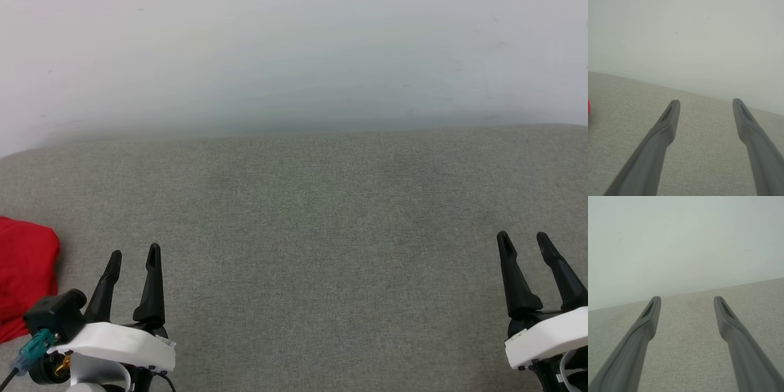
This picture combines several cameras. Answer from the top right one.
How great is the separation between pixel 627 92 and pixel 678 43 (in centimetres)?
30.1

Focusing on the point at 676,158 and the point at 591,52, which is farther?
the point at 591,52

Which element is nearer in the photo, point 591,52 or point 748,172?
point 748,172

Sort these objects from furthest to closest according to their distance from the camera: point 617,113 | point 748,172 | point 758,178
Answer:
point 617,113 → point 748,172 → point 758,178

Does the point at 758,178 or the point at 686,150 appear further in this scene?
the point at 686,150

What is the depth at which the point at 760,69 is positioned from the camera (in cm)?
58.3

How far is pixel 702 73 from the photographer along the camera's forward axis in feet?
2.052

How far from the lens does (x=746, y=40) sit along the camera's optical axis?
0.530m

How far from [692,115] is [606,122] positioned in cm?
18.2

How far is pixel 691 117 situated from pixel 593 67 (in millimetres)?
568

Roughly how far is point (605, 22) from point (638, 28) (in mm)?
127

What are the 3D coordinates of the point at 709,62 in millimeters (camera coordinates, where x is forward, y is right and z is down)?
(595, 107, -162)

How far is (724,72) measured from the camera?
0.611 m

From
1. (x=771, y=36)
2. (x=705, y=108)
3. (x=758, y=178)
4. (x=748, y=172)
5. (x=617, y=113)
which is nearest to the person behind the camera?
(x=758, y=178)

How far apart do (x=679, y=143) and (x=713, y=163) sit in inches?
2.92

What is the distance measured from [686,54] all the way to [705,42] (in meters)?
0.100

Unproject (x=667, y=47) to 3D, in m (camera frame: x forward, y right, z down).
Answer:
(0.583, -0.075, -0.216)

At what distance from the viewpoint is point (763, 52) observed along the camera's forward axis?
0.543 meters

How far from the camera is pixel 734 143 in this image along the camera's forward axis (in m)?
0.298

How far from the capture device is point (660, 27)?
548 mm

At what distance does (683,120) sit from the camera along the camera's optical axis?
33.6 centimetres

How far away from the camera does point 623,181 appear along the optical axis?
5.8 cm

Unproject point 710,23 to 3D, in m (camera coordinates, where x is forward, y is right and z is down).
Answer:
(0.516, 0.095, -0.299)
